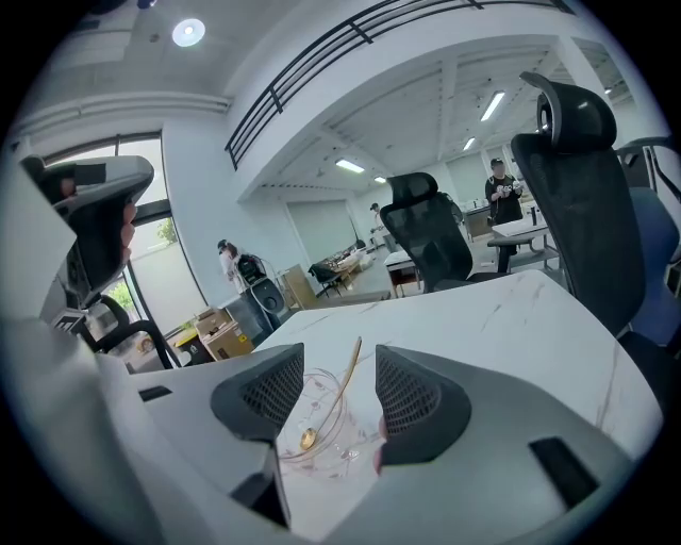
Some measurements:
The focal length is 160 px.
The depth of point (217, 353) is 4.5 ft.
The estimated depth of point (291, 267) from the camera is 10.7 ft.
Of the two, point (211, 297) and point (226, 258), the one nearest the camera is point (226, 258).
